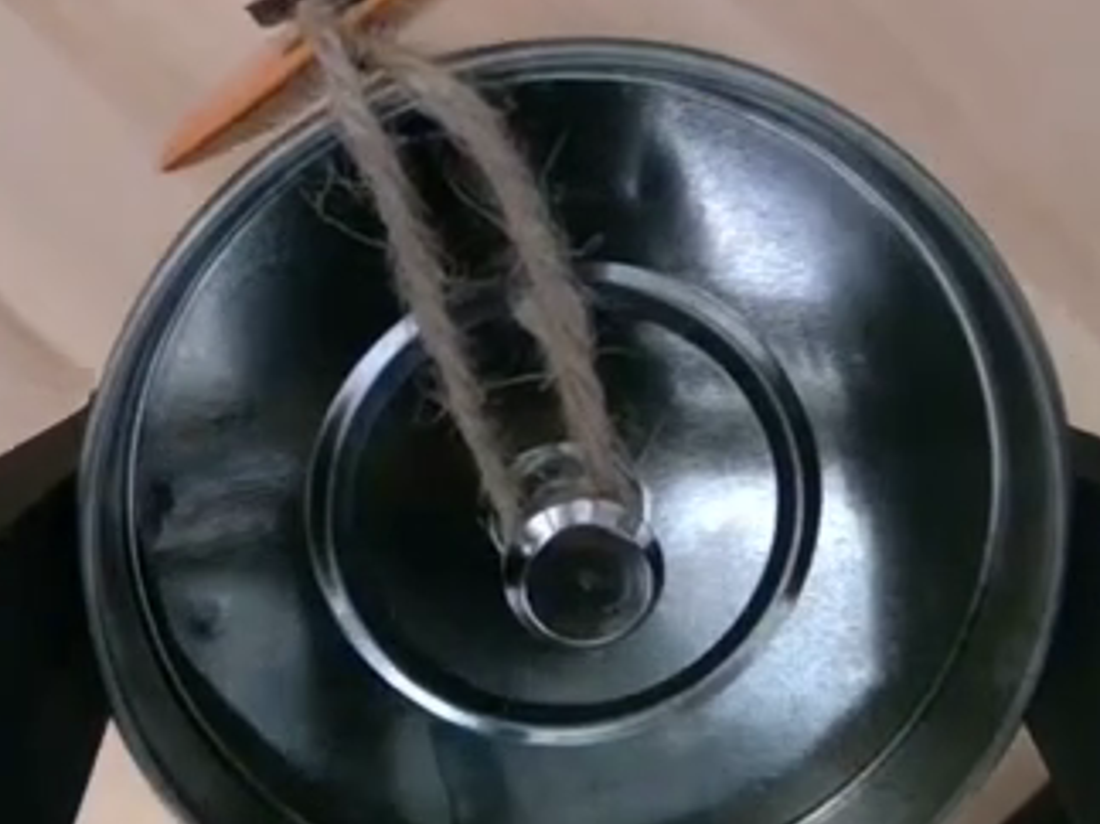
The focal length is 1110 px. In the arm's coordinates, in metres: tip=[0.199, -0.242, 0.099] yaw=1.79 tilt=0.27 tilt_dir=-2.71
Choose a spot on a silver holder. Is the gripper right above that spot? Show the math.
Silver holder: pixel (570, 478)
Going straight down, the gripper lands at: (560, 447)
Error right in the image ~ 0.000 m
Error up in the image ~ 0.004 m
Image right, in the arm's axes = (cos(yaw), sin(yaw)) = (cos(1.79), sin(1.79)) = (-0.217, 0.976)
Image up, in the arm's axes = (-sin(yaw), cos(yaw)) = (-0.976, -0.217)
Move = error right * image right + error up * image up = 0.000 * (-0.217, 0.976) + 0.004 * (-0.976, -0.217) = (-0.004, -0.001) m
Target = tip + move = (0.199, -0.242) + (-0.004, -0.001) = (0.195, -0.243) m
Length of the move = sqrt((-0.004)**2 + (-0.001)**2) = 0.004 m
Lined up (within 0.02 m)? 0.004 < 0.02, so yes
